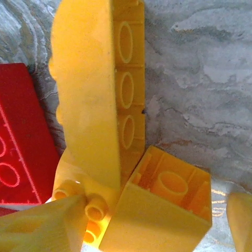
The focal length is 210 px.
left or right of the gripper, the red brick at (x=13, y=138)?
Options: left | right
left
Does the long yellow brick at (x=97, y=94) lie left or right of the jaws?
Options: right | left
left
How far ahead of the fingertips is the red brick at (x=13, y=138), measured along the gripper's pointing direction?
5 millimeters.
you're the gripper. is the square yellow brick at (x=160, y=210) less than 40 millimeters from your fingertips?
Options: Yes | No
Yes
